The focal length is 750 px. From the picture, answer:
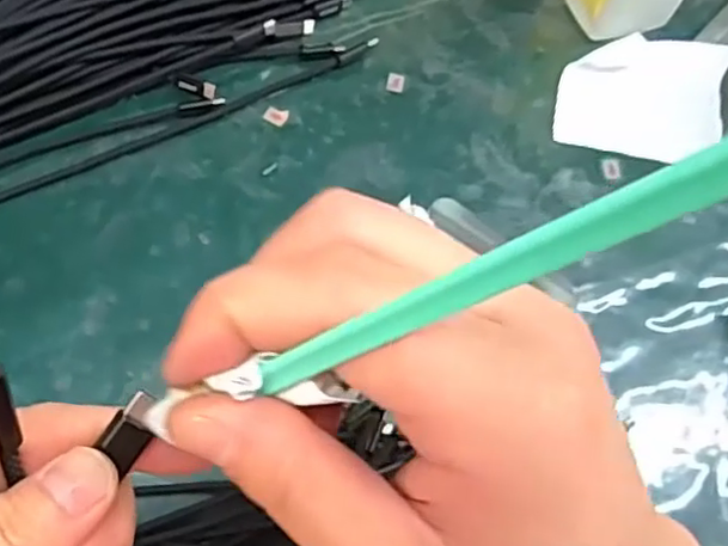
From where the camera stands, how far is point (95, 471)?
0.484ft

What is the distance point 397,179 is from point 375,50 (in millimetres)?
89

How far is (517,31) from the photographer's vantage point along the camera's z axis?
1.621 ft

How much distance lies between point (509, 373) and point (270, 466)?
0.044 m

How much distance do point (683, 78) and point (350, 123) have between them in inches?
7.69

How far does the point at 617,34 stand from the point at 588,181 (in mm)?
105

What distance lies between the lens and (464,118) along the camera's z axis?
0.458 metres

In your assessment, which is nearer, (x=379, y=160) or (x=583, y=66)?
(x=379, y=160)

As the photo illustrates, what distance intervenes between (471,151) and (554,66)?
8.2cm

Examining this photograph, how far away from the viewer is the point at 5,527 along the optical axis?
0.443 ft

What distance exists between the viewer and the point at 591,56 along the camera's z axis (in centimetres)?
49.0

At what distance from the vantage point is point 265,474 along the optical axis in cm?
12.9

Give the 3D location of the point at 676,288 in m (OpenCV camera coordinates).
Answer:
(0.160, 0.012, 0.433)

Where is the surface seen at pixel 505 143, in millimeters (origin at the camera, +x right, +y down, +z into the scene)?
(74, -70, 453)

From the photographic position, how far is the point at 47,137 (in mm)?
397

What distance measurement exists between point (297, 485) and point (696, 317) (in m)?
0.343

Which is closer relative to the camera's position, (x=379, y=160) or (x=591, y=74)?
(x=379, y=160)

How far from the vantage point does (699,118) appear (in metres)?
0.475

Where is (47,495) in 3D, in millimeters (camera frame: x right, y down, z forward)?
(-66, 46, 143)

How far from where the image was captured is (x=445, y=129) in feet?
1.483
